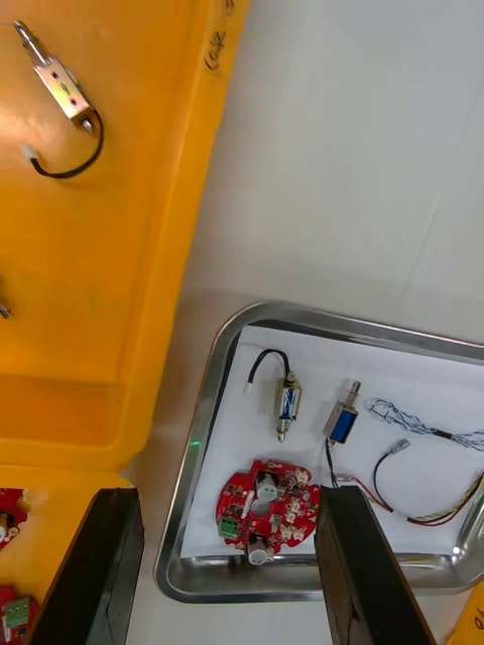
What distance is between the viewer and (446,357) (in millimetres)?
341

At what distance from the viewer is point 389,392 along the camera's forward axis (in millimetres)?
340

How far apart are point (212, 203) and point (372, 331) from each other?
0.144 metres

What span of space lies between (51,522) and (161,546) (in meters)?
0.086

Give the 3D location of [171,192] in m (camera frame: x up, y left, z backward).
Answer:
(0.057, 0.029, -0.190)

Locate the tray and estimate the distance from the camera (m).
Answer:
(203, 443), 0.286 m

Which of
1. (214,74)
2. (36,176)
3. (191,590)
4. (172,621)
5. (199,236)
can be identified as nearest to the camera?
(214,74)

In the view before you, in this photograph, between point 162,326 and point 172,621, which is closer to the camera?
point 162,326

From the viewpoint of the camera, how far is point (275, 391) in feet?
1.021

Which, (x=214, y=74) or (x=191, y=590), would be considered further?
(x=191, y=590)

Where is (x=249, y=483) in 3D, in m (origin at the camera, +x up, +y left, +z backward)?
(-0.140, -0.014, -0.324)

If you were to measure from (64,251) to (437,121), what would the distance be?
274mm

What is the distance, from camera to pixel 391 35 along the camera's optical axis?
25.9 cm

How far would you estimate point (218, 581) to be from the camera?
12.95 inches

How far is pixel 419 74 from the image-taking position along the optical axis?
0.888ft

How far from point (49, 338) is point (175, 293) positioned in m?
0.110

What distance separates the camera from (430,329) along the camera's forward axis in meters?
0.334

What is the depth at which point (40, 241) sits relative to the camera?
242mm

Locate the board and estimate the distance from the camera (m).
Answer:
(266, 499), 0.311 m
